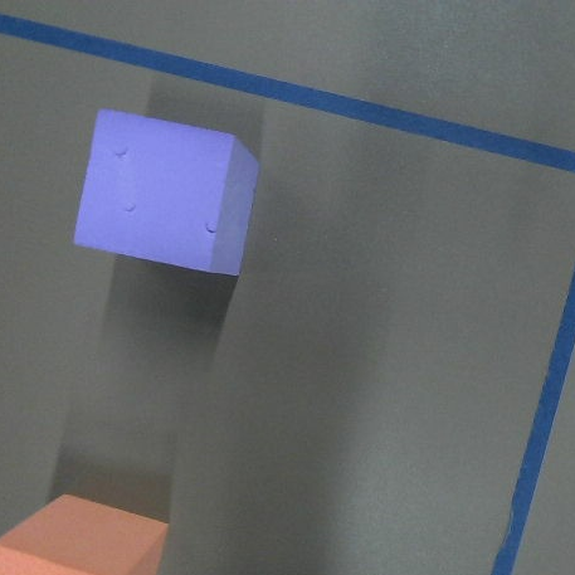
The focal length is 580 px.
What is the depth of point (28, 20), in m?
0.311
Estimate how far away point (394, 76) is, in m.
0.304
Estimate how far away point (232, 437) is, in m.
0.313
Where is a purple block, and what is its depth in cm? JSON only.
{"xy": [167, 189], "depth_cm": 24.9}
